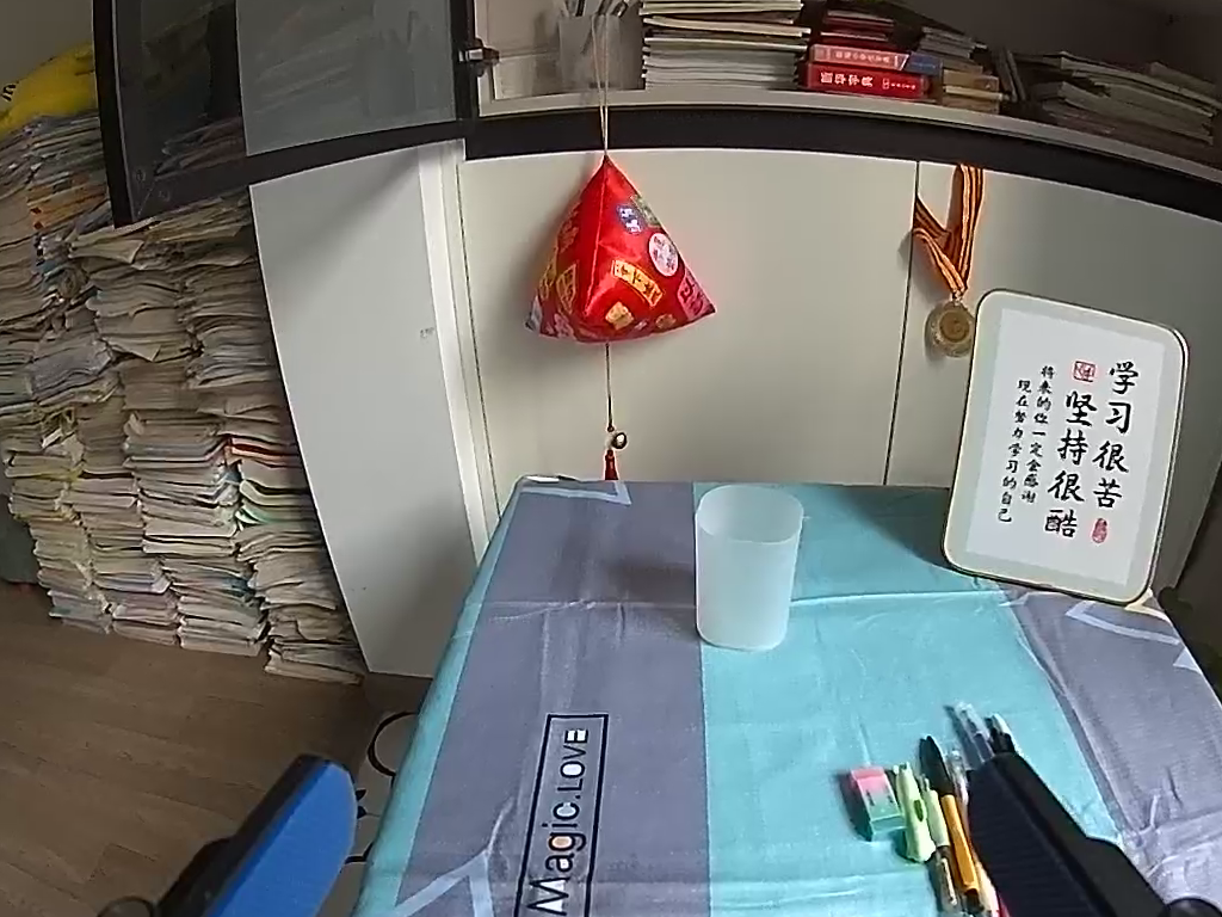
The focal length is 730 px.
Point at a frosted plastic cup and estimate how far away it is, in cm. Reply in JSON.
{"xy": [755, 557], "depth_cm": 47.2}
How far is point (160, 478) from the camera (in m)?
1.05
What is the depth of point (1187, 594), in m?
1.03
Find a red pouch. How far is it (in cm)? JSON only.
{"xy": [616, 277], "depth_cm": 67.3}
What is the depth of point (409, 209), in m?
0.71
